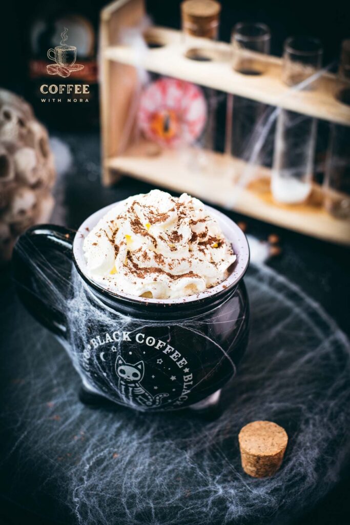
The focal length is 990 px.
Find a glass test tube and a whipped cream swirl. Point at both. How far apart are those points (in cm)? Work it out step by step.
Glass test tube: at (296, 125), depth ≈ 79.0 cm
Whipped cream swirl: at (158, 247), depth ≈ 53.6 cm
Offset in the image plane ≈ 14.7 cm
Depth offset = 79.0 − 53.6 = 25.4 cm
Straight-line distance = √(offset in the image plane² + depth offset²) = √(14.7² + 25.4²) = 29.3 cm
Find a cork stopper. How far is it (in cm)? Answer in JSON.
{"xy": [262, 447], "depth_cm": 54.5}
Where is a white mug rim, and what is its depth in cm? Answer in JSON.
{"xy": [210, 291], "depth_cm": 51.7}
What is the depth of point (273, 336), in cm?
64.6
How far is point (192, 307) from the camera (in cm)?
51.5
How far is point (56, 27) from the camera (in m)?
0.862
